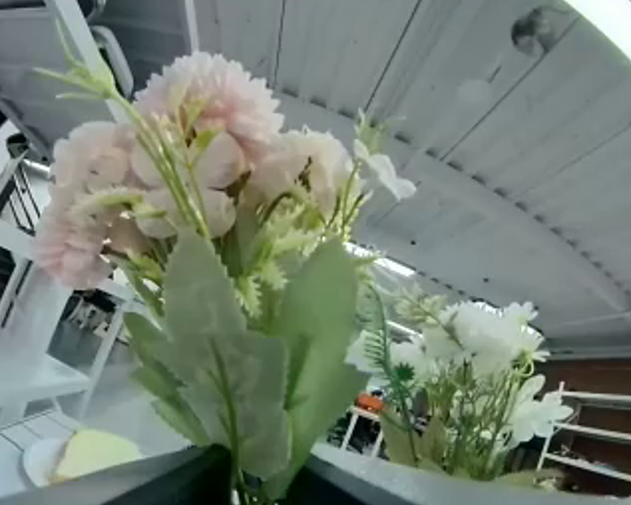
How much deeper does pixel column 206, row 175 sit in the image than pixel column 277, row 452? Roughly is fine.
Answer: 2 cm
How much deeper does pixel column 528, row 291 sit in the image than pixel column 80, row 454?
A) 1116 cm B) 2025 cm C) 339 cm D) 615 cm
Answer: C) 339 cm
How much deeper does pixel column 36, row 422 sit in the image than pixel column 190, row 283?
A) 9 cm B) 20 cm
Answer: B) 20 cm
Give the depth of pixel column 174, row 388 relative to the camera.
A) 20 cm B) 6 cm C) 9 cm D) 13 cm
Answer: C) 9 cm
